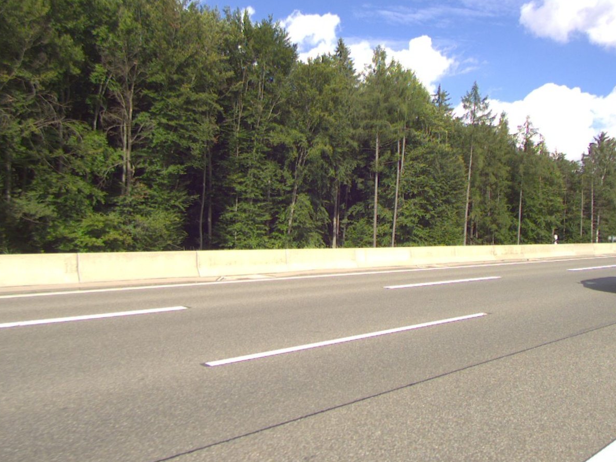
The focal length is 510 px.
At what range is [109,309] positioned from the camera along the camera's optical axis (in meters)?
9.25

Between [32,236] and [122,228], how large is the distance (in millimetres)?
5872

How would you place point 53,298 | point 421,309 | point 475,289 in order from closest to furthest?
point 421,309 < point 53,298 < point 475,289

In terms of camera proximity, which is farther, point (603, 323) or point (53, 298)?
point (53, 298)

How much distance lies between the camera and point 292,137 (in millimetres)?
49197

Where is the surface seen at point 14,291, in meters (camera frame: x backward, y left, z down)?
(-11.49, 6.68, 1.32)

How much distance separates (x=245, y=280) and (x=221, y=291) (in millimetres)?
2614

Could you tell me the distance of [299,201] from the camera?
55442mm

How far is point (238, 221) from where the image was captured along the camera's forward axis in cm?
5134

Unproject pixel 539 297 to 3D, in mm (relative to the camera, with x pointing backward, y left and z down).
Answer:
(-11673, -5179, 1448)

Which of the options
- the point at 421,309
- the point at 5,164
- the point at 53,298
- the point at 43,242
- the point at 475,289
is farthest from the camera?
the point at 5,164

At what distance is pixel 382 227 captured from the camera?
210 feet

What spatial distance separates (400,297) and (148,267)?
23.9ft

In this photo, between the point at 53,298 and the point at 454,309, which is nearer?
the point at 454,309

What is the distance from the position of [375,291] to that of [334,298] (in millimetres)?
1876

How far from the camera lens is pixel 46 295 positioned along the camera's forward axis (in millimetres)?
11044

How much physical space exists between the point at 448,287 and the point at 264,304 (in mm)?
5827

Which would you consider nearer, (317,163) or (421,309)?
(421,309)

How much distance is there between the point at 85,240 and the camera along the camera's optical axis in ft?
109

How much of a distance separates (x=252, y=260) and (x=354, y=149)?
5395cm

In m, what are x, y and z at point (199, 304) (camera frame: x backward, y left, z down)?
(-10.00, 2.13, 1.38)

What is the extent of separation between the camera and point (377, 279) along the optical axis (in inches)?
611

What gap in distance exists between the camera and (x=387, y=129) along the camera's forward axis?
61.2m
